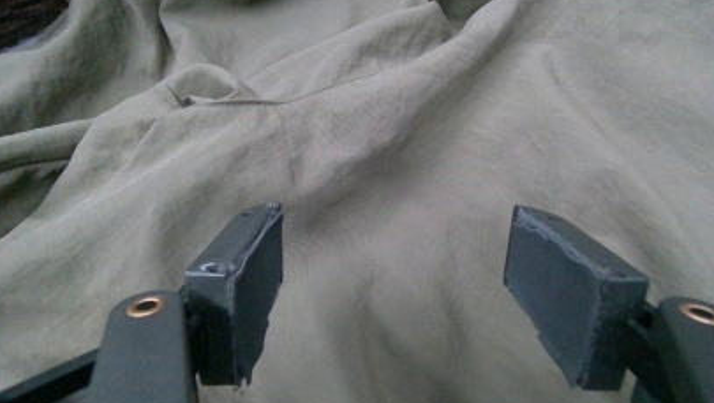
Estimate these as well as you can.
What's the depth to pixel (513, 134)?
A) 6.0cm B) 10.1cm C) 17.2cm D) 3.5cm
C

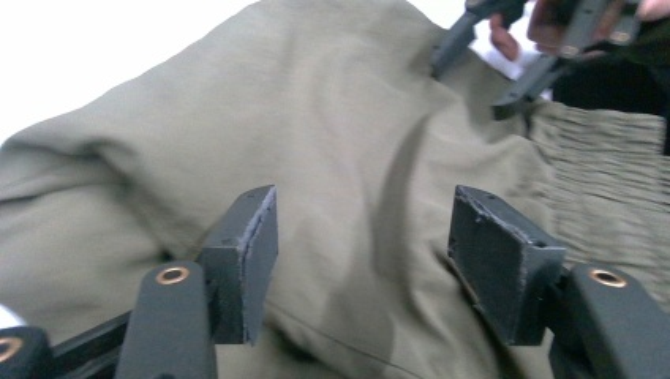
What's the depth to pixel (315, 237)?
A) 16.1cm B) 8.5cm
A

